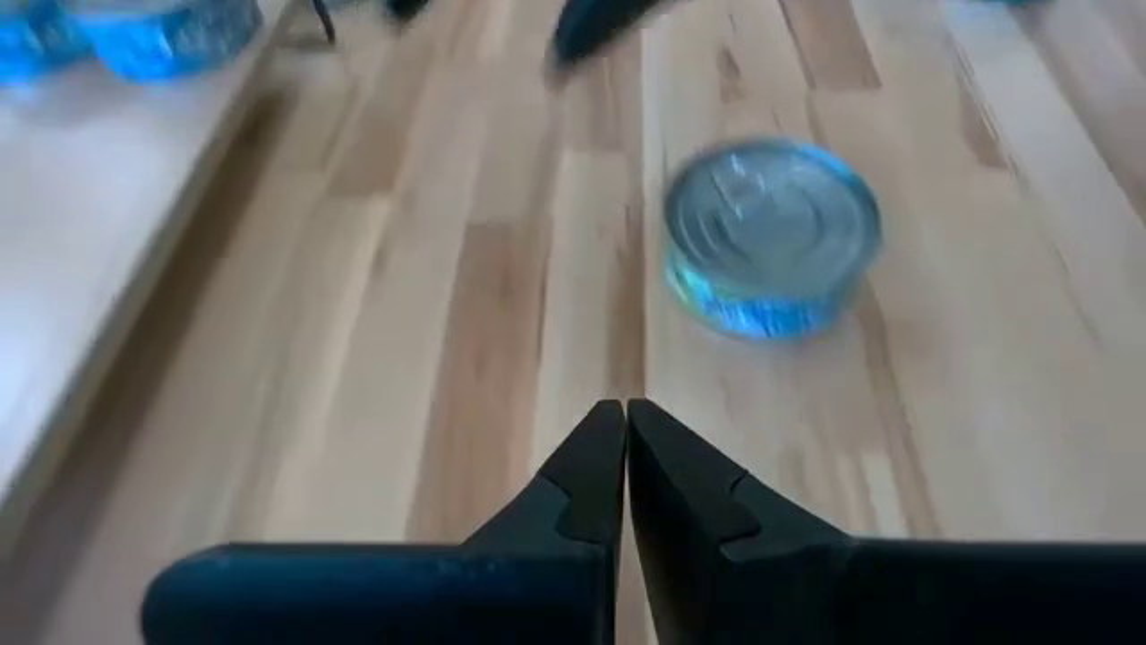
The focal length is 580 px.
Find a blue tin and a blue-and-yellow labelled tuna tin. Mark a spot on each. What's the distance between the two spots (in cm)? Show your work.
Blue tin: pixel (42, 38), depth ≈ 29.6 cm
Blue-and-yellow labelled tuna tin: pixel (770, 205), depth ≈ 24.0 cm
Gap in the image plane ≈ 36.8 cm
Depth gap = 29.6 - 24.0 = 5.6 cm
Straight-line distance = √(gap in the image plane² + depth gap²) = √(36.8² + 5.6²) = 37.2 cm
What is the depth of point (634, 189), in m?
0.293
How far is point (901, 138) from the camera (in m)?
0.296
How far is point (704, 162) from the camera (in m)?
0.253
